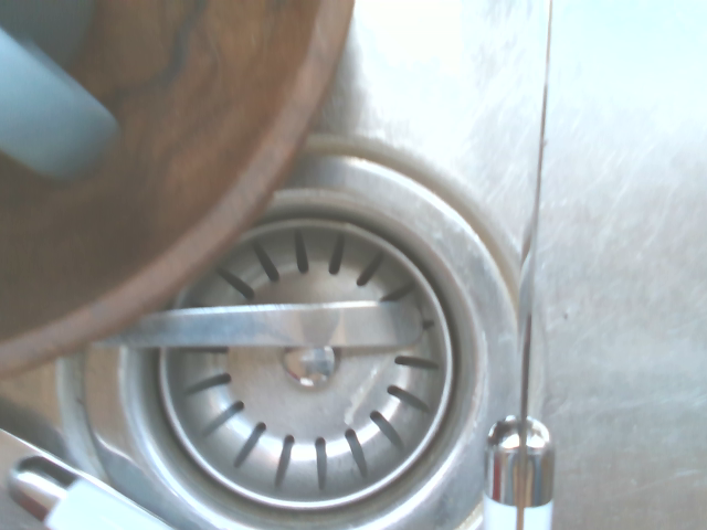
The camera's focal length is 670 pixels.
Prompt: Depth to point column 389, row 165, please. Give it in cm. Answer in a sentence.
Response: The range from the camera to point column 389, row 165 is 17 cm.

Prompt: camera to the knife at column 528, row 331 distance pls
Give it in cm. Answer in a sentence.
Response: Seen from the camera, the knife at column 528, row 331 lies at a depth of 17 cm.

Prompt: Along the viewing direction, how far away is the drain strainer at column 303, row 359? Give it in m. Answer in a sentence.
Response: The drain strainer at column 303, row 359 is at a depth of 0.18 m.

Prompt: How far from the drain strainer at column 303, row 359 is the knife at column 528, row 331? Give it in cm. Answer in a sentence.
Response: The distance separating the knife at column 528, row 331 and the drain strainer at column 303, row 359 is roughly 6 cm.

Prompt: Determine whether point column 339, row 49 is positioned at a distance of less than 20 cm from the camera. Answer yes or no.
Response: Yes.

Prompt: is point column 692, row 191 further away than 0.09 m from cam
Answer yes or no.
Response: Yes.

